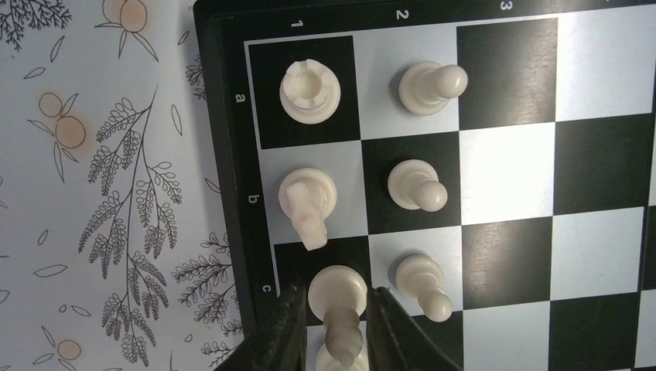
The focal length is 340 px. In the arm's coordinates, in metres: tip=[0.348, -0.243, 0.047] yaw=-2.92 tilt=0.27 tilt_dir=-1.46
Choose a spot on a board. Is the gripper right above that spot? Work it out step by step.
Board: at (536, 146)
Spot straight below the gripper: (335, 305)
Gap right in the picture ≈ 0.067 m
Gap up in the picture ≈ 0.042 m
Picture right, in the arm's axes = (cos(yaw), sin(yaw)) = (cos(-2.92), sin(-2.92)) = (-0.976, -0.220)
Picture up, in the arm's axes = (-sin(yaw), cos(yaw)) = (0.220, -0.976)
Move = gap right × picture right + gap up × picture up = 0.067 × (-0.976, -0.220) + 0.042 × (0.220, -0.976) = (-0.056, -0.056) m
New position = tip + move = (0.348, -0.243) + (-0.056, -0.056) = (0.292, -0.299) m
Length of the move = √((-0.056)² + (-0.056)²) = 0.079 m
Lined up (within 0.02 m)? 0.079 ≥ 0.02, so no
